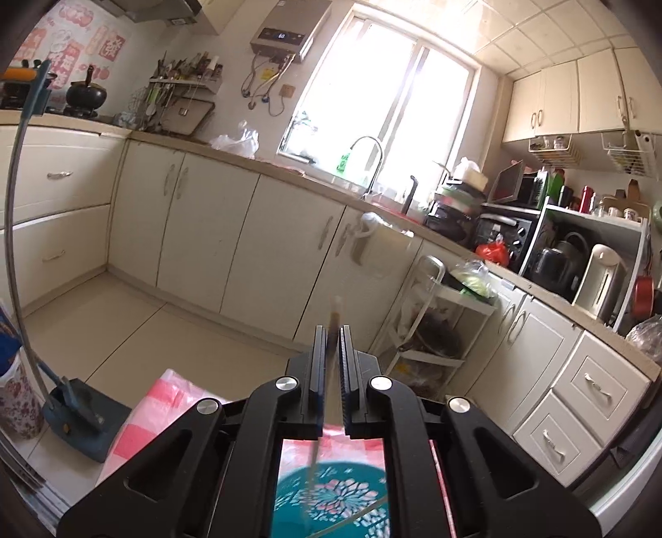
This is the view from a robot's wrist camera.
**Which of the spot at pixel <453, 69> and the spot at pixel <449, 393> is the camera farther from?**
spot at pixel <453, 69>

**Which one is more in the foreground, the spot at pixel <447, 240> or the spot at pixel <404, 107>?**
spot at pixel <447, 240>

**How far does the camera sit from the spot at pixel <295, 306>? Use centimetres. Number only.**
111

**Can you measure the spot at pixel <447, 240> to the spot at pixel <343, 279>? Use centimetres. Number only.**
50

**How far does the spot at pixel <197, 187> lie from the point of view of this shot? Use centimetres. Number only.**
93

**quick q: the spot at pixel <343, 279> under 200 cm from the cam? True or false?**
true

